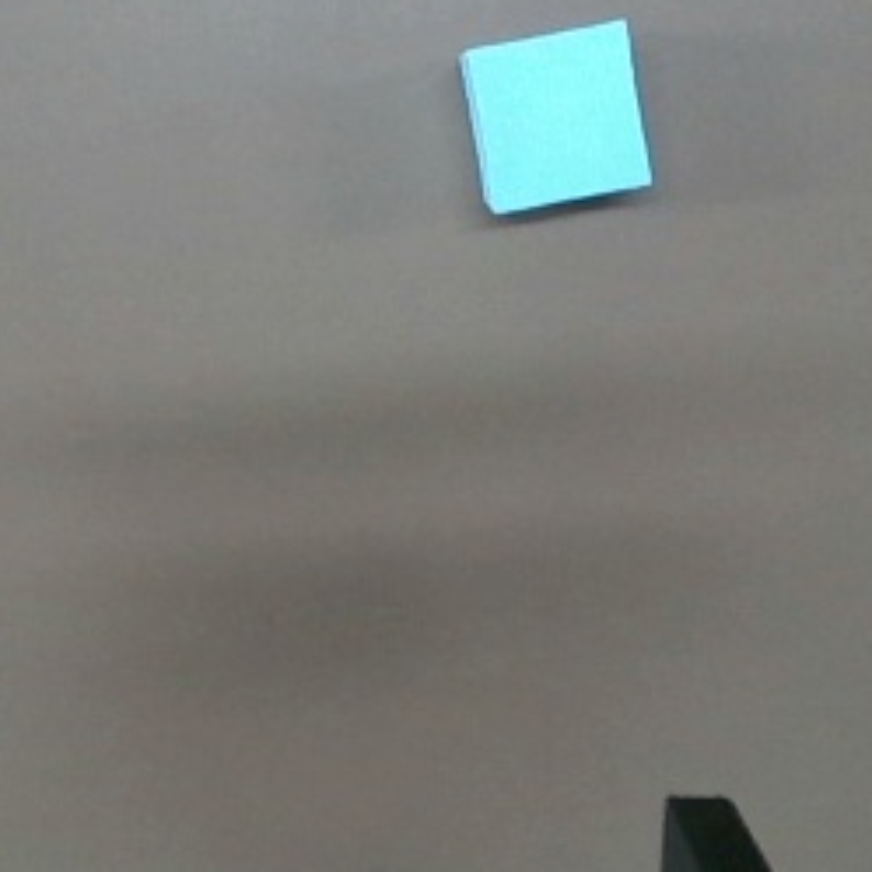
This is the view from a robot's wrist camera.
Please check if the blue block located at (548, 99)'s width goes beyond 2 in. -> Yes.
